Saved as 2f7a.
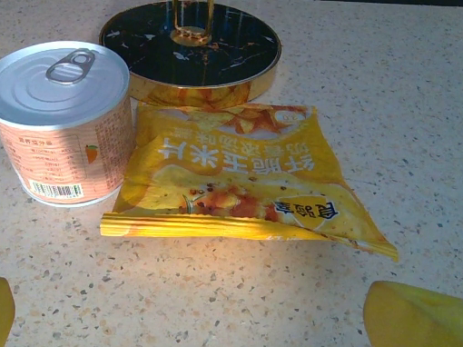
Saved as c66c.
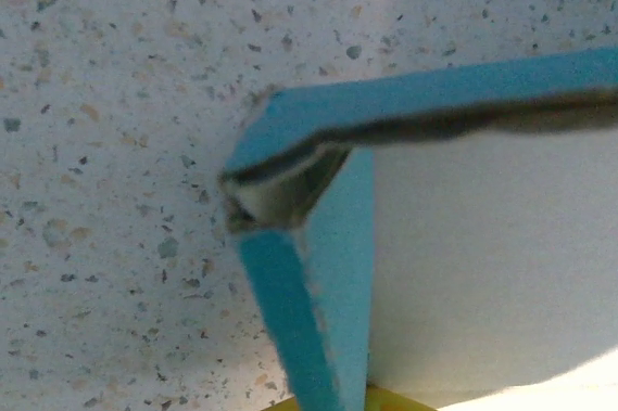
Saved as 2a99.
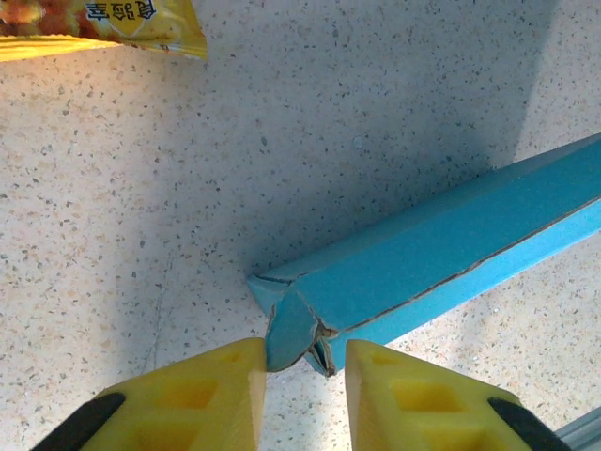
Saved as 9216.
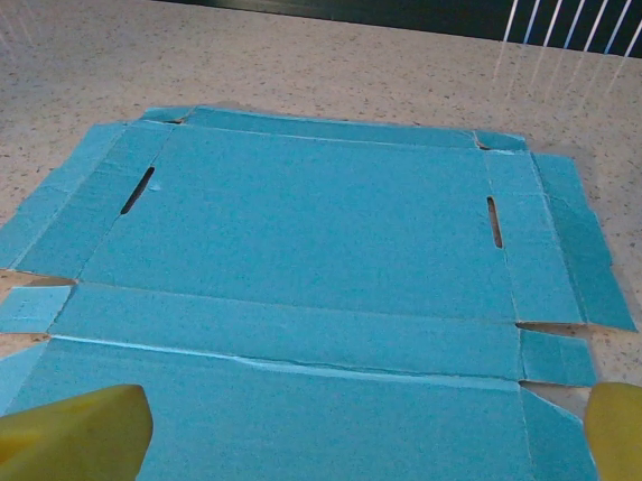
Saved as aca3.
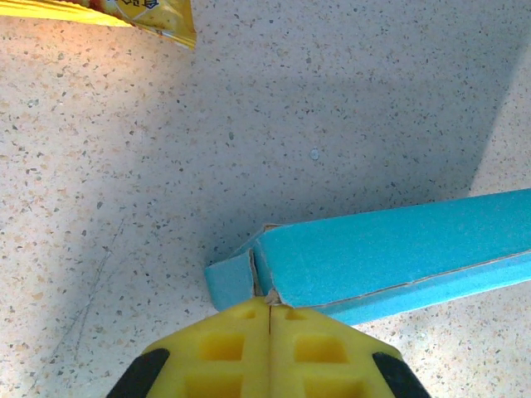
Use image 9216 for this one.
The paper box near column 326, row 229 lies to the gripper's left.
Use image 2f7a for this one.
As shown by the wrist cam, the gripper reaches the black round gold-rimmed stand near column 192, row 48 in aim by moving up.
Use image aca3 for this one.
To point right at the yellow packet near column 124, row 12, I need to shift 0.081 meters to the left and 0.084 meters up.
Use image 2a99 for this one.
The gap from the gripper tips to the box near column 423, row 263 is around 0.048 meters.
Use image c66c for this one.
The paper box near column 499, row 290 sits 0.046 meters from the gripper's fingertips.
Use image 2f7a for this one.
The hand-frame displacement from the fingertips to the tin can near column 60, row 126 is 0.058 meters to the left, 0.018 meters up and 0.083 meters forward.
